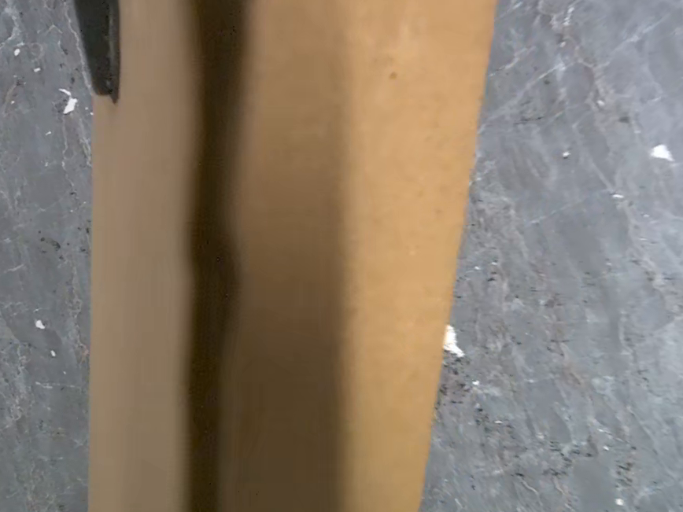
Operator: Which is closer to where the photo was taken from, the spot at <37, 211> or the spot at <529, 302>?
Robot: spot at <529, 302>
Operator: How far back from the lens is the spot at <16, 200>? Report lengths in centimeters. Leave out the unit.
Robot: 27
Operator: Guess how far the spot at <518, 205> is from the lens. Report lengths in centimeters. Leave out the unit.
Robot: 20
Operator: farther from camera: the spot at <19, 495> than the spot at <517, 257>? (Y/N)
Robot: Y
Operator: Tell me the distance between the spot at <517, 257> and the spot at <16, 200>. Report lengths in centimeters. Leave out the unit.
Robot: 25
Operator: Between the spot at <529, 302> and the spot at <518, 205>, what's the distance? Report lengths in centimeters. Leave out the unit.
Robot: 3
Operator: Need depth of the spot at <674, 350> from the camera. Report lengths in centimeters. Leave out the unit.
Robot: 19
Operator: Let me check the distance from the spot at <19, 495> to the spot at <37, 211>. Report lengths in centimeters. Leave out the unit.
Robot: 16
